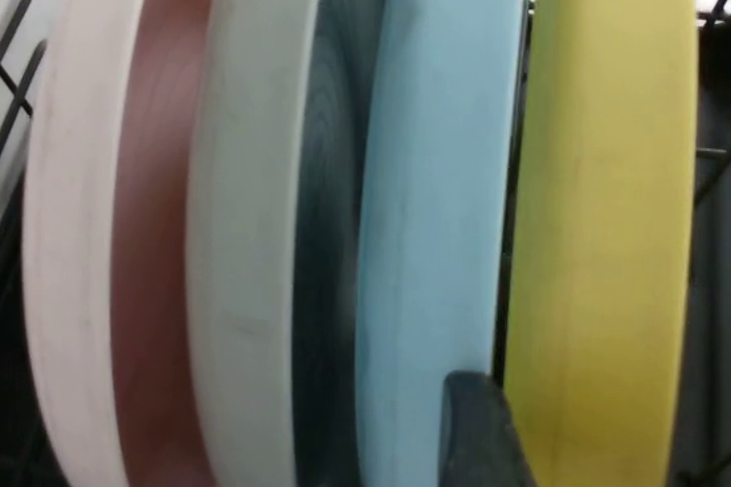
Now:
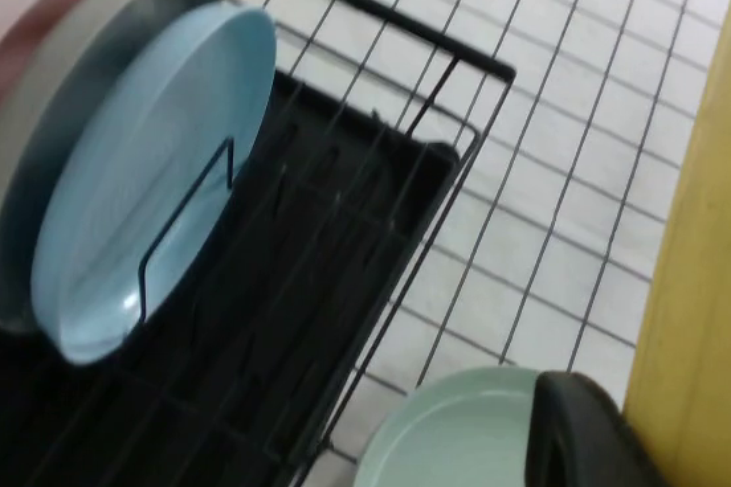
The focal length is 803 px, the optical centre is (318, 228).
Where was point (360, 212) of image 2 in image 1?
hidden
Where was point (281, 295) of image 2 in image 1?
hidden
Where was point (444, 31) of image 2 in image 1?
out of view
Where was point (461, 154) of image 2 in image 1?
out of view
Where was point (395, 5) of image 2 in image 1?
out of view
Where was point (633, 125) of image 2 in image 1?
out of view
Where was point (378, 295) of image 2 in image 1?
out of view
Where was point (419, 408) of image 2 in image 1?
out of view
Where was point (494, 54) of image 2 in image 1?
out of view
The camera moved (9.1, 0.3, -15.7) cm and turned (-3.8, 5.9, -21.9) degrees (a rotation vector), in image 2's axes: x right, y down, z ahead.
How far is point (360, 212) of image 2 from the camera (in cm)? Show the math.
In image 1: hidden, so can't triangulate
Estimated depth ≈ 49.4 cm
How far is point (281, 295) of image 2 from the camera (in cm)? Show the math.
In image 1: hidden, so can't triangulate
Estimated depth ≈ 46.3 cm
